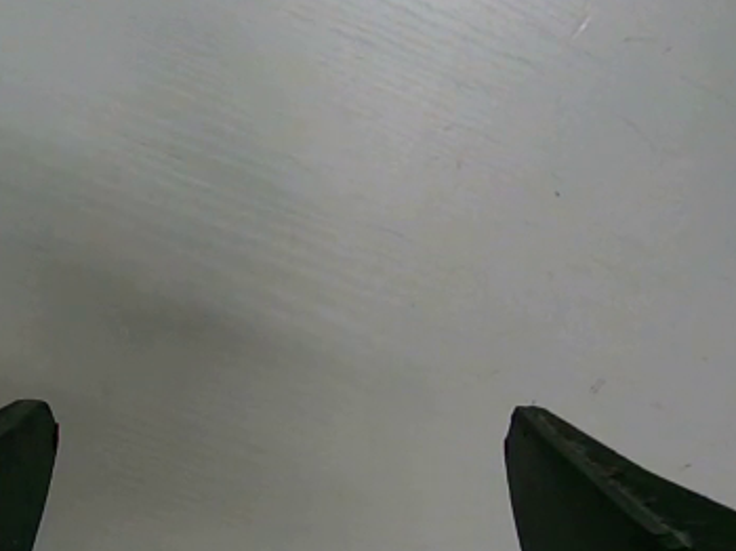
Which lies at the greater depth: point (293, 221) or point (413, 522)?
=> point (413, 522)
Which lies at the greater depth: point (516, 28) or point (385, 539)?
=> point (385, 539)
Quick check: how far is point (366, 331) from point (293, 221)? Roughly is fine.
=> 4 centimetres
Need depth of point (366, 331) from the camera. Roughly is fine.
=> 27 centimetres
